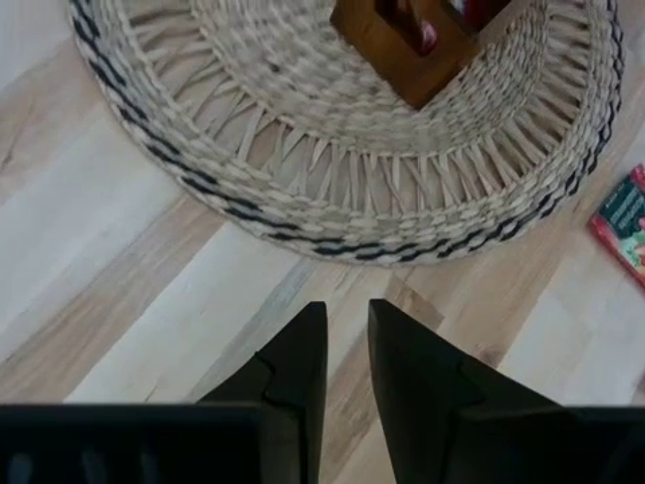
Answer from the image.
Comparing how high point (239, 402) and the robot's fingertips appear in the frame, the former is lower.
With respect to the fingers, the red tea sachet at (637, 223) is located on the right.
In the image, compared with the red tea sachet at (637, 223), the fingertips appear lower.
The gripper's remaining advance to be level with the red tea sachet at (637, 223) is 7.2 in.
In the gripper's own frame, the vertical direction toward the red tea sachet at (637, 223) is down.
